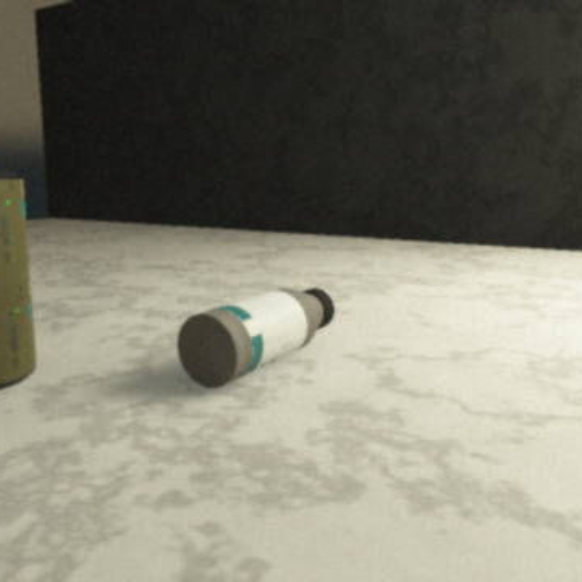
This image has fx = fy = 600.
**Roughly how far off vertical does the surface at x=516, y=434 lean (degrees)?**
Approx. 90°.

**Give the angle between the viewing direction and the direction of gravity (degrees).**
Approx. 78°.

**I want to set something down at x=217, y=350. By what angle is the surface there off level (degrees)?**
Approx. 90°.

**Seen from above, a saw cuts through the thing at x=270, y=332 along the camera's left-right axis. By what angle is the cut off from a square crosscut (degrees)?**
Approx. 31°.

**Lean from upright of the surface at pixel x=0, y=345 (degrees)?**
Approx. 0°.

